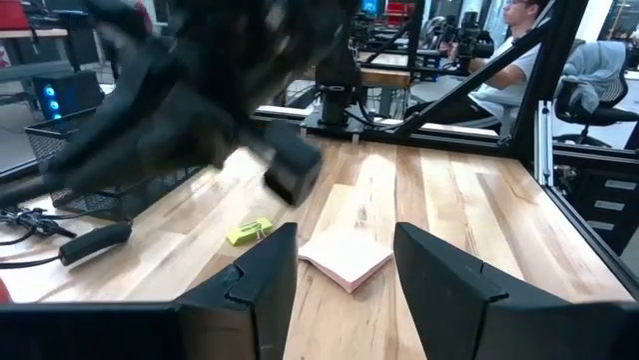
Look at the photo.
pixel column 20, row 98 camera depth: 310.7 centimetres
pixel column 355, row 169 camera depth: 53.1 centimetres
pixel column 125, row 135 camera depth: 17.7 centimetres
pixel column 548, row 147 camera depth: 53.1 centimetres
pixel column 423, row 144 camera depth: 62.8 centimetres
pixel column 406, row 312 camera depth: 27.4 centimetres
